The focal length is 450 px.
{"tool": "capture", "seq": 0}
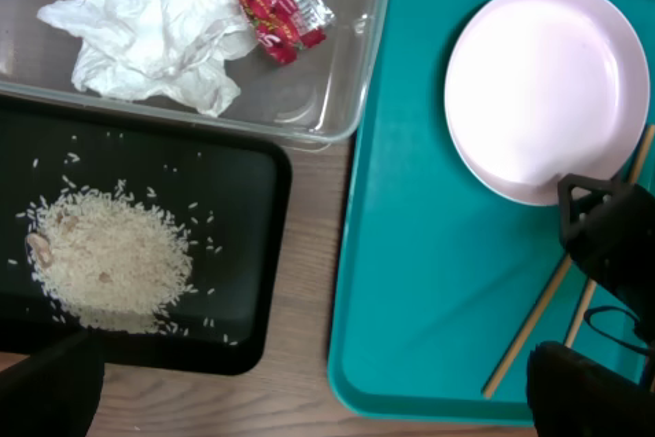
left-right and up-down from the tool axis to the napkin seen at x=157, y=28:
4.7 inches to the left, then 1.7 inches up
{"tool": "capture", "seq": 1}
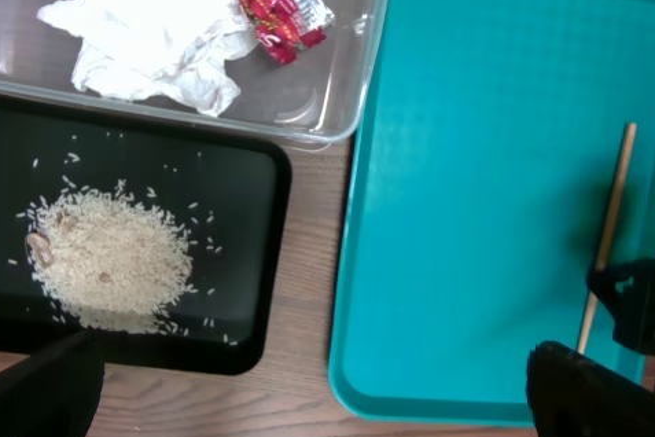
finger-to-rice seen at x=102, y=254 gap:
12.7 inches
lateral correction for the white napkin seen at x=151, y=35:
4.9 inches to the left
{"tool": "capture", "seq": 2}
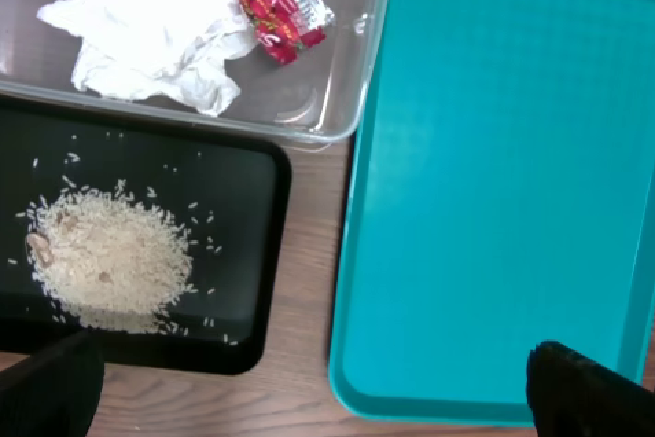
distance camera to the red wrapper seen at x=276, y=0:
13.3 inches
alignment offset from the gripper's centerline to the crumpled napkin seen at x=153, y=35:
4.9 inches to the left, then 1.5 inches up
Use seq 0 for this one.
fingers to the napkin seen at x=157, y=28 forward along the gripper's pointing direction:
11.1 inches
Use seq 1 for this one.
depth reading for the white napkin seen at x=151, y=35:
13.1 inches
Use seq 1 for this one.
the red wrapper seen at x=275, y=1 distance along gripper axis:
11.7 inches
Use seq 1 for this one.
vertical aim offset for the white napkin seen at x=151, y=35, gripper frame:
1.5 inches up
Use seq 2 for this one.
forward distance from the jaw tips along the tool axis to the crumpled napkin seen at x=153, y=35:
11.1 inches
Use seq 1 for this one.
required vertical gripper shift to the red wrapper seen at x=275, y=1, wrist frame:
2.3 inches up
